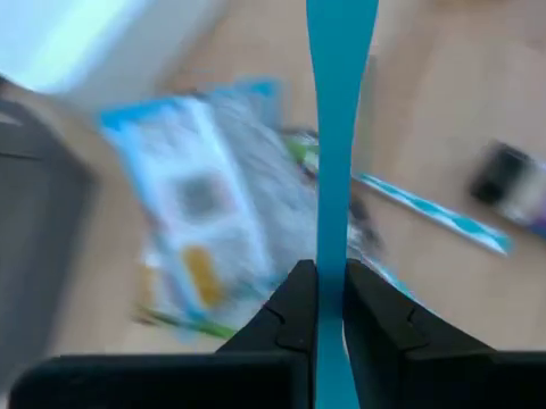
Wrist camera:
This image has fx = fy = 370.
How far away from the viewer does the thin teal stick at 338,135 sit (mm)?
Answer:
Around 89 mm.
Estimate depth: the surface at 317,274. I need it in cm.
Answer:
Around 9.4 cm.
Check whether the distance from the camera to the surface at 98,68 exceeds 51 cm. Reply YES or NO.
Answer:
NO.
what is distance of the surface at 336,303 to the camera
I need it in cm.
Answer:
Around 9.6 cm.
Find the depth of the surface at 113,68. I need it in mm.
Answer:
Around 268 mm.
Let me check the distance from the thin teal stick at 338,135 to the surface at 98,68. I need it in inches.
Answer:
Around 8.9 in.
